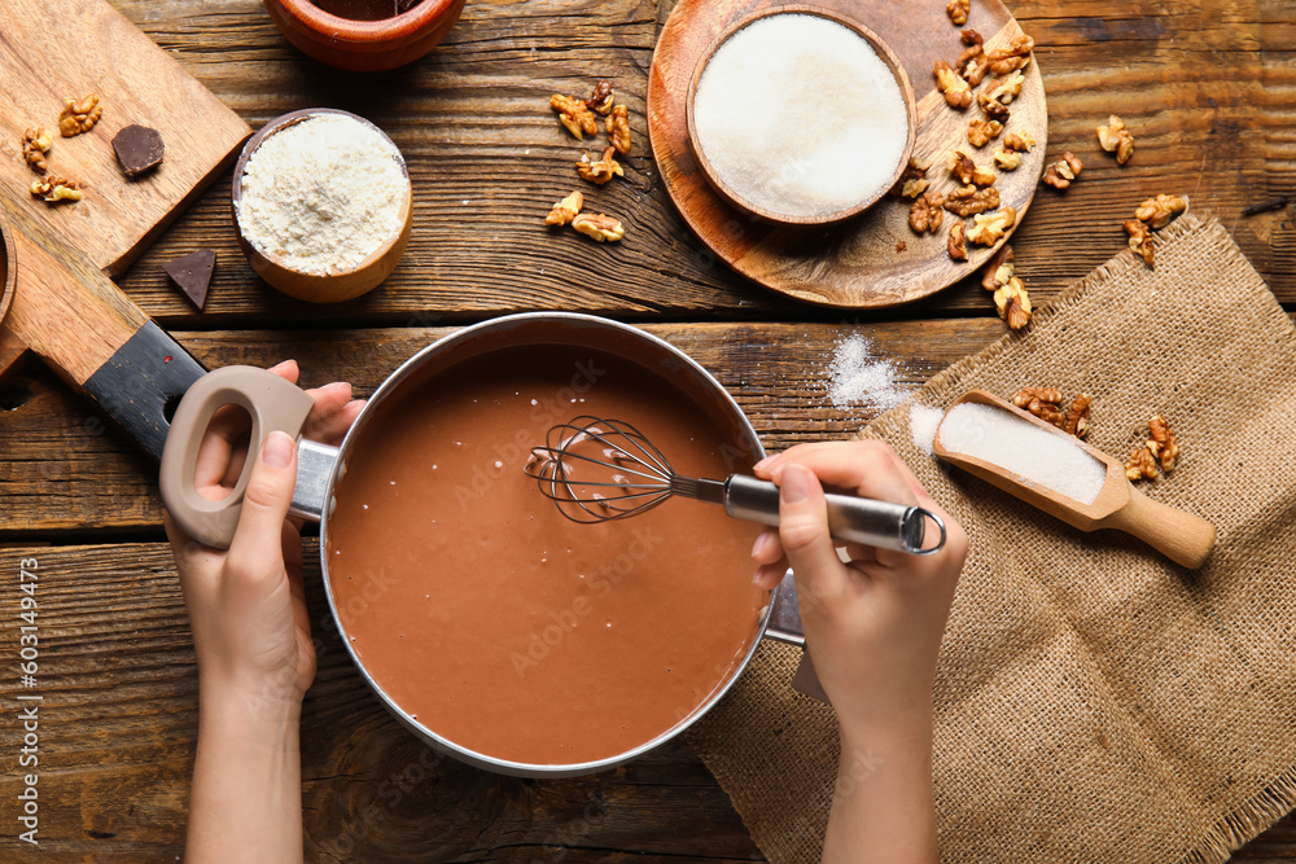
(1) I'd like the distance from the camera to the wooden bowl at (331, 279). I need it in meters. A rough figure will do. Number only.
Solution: 0.57
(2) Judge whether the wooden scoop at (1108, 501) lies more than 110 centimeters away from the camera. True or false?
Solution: False
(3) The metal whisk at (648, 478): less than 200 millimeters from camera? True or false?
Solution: False
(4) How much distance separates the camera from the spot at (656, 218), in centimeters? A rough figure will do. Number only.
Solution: 63
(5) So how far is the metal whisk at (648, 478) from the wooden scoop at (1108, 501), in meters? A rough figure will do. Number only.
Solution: 0.23
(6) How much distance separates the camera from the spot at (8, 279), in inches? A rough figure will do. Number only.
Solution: 22
